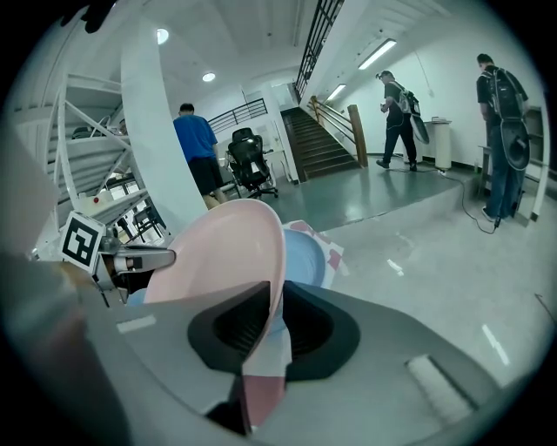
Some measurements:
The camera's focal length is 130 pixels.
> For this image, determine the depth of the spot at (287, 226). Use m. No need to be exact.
0.40m
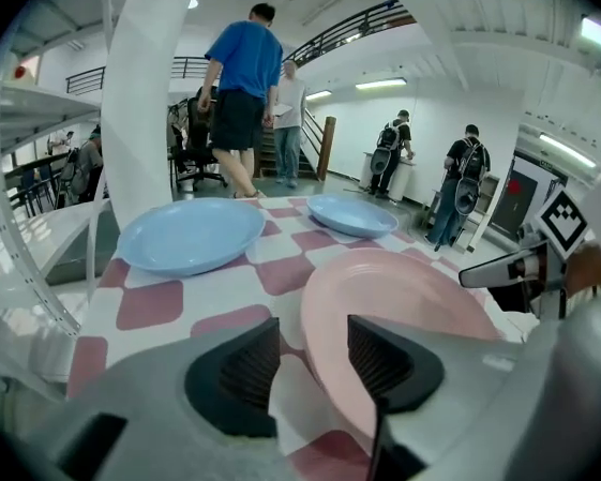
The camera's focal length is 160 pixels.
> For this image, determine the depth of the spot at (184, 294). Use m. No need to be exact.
0.16m
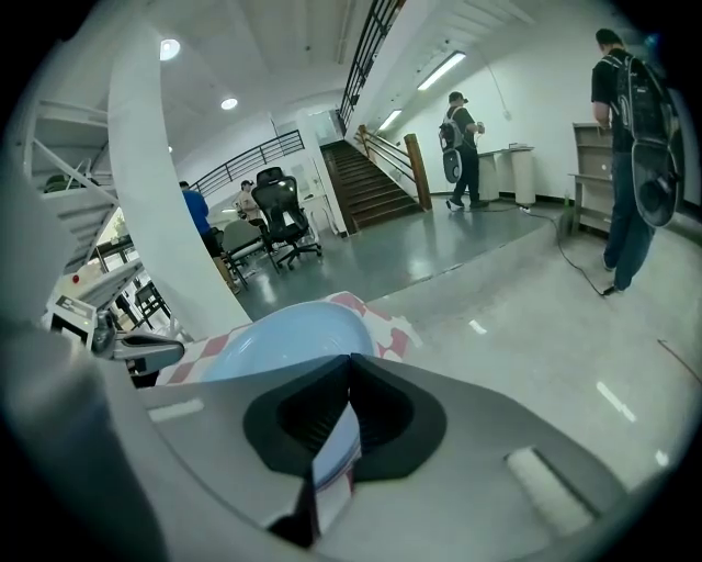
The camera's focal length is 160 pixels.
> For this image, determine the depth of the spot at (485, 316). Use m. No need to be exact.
0.67m
